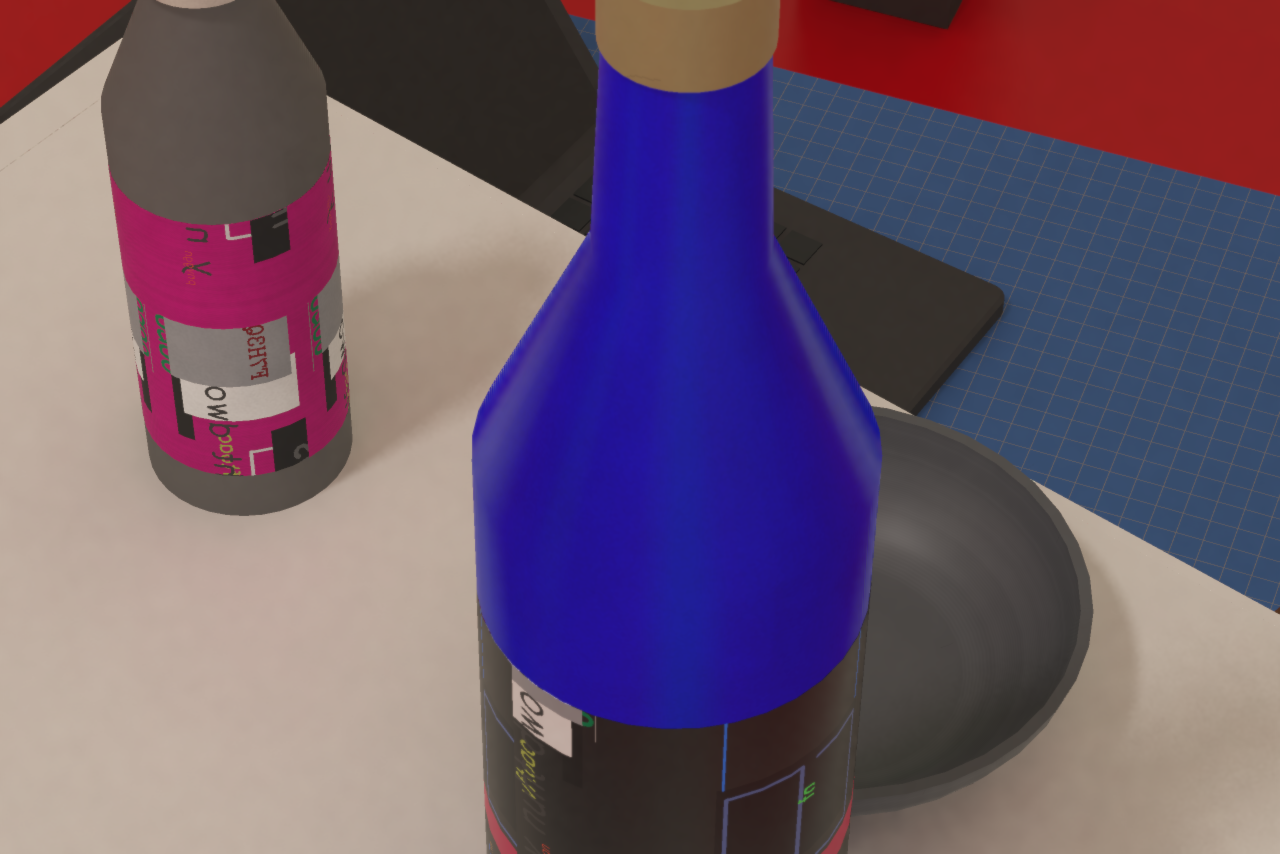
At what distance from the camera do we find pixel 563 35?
153.8 cm

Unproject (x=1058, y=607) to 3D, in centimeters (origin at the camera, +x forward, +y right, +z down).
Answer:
(81.2, 10.1, 4.4)

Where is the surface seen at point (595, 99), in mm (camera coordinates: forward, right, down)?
(1550, -21, -151)

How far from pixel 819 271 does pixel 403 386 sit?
61.9 cm

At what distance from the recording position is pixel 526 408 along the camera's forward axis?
0.60 m

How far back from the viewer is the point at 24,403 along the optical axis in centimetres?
88.8

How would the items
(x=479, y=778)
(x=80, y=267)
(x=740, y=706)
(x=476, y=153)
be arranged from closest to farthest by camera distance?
(x=740, y=706) → (x=479, y=778) → (x=80, y=267) → (x=476, y=153)

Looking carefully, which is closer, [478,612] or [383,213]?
[478,612]

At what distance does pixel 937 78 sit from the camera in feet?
8.58

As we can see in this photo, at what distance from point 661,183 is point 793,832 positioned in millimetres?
160

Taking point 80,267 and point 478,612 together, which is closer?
point 478,612

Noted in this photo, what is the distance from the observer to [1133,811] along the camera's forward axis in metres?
0.80

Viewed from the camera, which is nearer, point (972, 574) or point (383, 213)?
point (972, 574)

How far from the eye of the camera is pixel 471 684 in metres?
0.82

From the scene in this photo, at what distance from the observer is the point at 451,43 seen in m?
1.49

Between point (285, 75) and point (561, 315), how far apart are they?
0.681 feet

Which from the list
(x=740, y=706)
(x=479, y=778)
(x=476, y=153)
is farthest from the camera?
(x=476, y=153)

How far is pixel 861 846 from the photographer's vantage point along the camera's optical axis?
2.590ft

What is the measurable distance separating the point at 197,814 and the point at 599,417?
0.25 meters

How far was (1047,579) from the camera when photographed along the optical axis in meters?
0.82

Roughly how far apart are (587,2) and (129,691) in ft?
6.24

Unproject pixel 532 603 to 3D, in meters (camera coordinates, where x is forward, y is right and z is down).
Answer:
(0.612, -0.020, 0.032)

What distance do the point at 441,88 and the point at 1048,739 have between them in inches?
28.88
